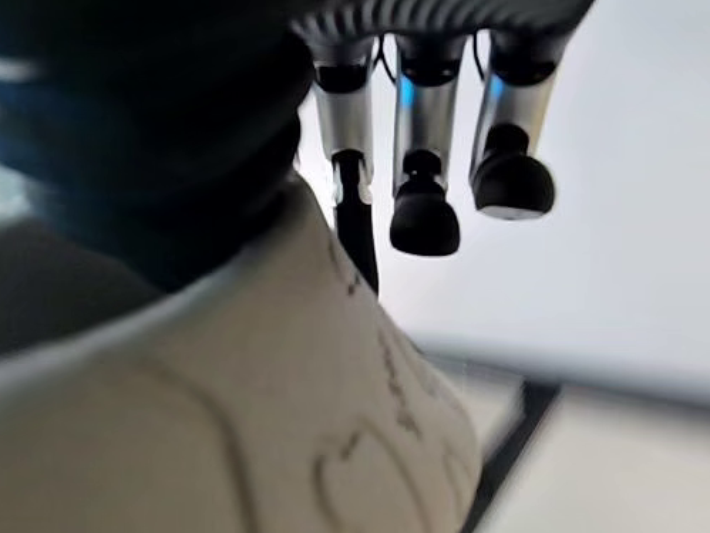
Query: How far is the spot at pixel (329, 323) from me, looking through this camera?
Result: 7.1cm
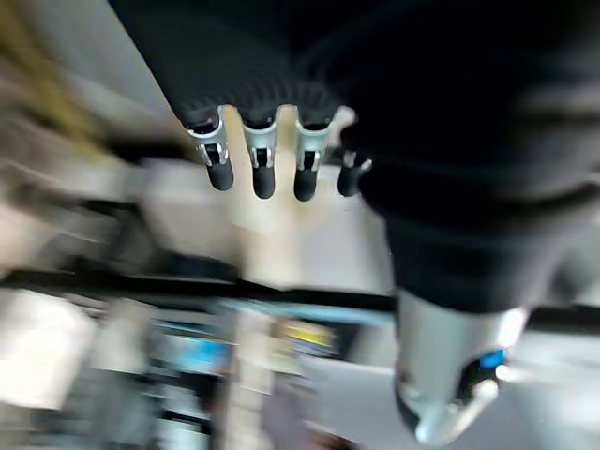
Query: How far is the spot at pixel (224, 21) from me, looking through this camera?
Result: 5.0cm
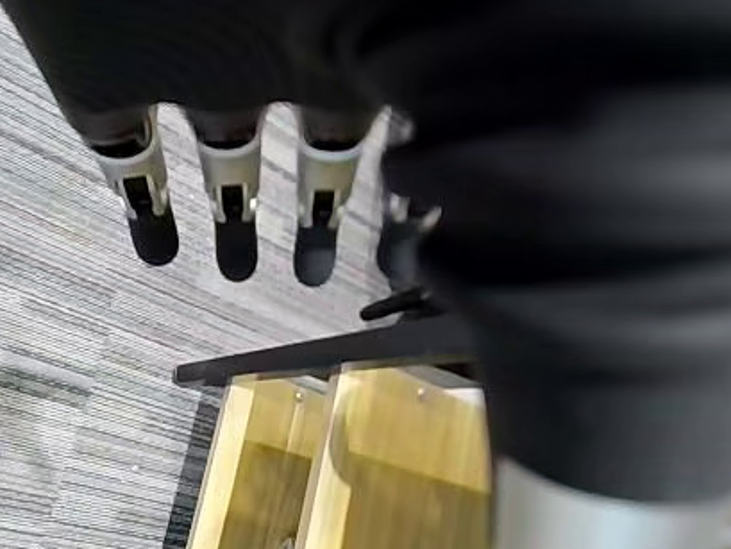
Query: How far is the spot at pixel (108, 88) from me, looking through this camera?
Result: 8.2cm
